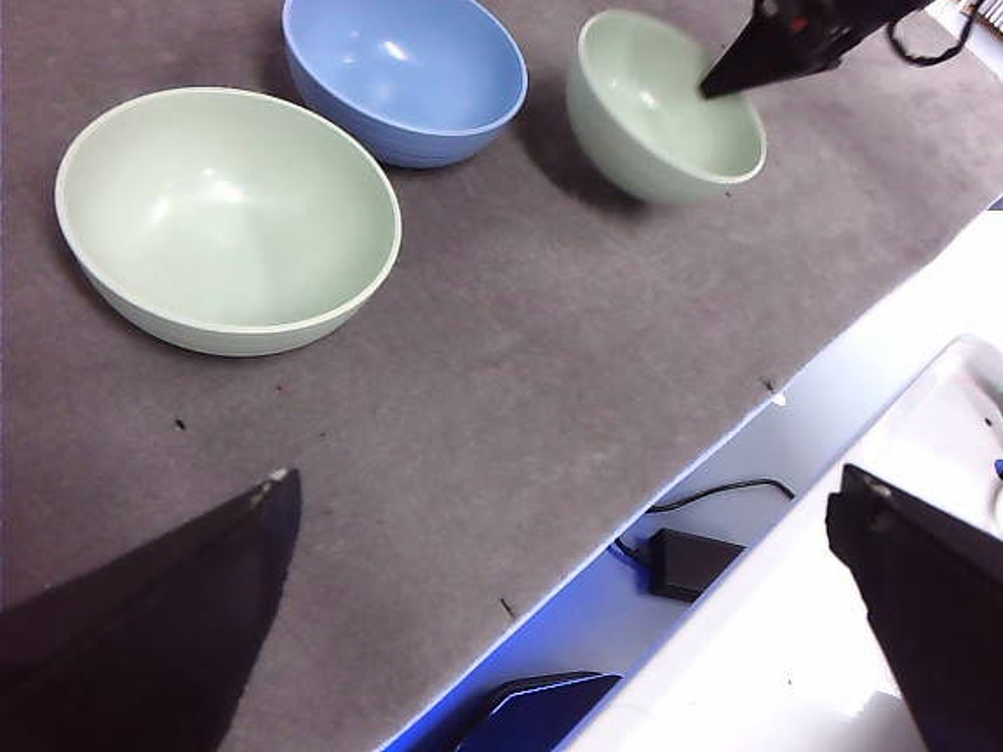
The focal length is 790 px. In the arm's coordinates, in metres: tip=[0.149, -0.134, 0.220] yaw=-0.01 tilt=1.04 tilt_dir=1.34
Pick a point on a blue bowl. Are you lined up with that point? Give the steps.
Blue bowl: pixel (404, 44)
Spot straight below the gripper: (366, 736)
Error right in the picture ≈ -0.037 m (measured in the arm's xy plane; from this camera angle, the point appears right of the landing spot)
Error up in the picture ≈ 0.391 m
Picture right, in the arm's axes = (cos(yaw), sin(yaw)) = (cos(-0.01), sin(-0.01)) = (1.000, -0.010)
Picture up, in the arm's axes = (-sin(yaw), cos(yaw)) = (0.010, 1.000)
Move = error right × picture right + error up × picture up = -0.037 × (1.000, -0.010) + 0.391 × (0.010, 1.000) = (-0.033, 0.391) m
Target = tip + move = (0.149, -0.134) + (-0.033, 0.391) = (0.116, 0.257) m
Length of the move = √((-0.033)² + 0.391²) = 0.392 m
Lined up (within 0.02 m)? 0.392 ≥ 0.02, so no
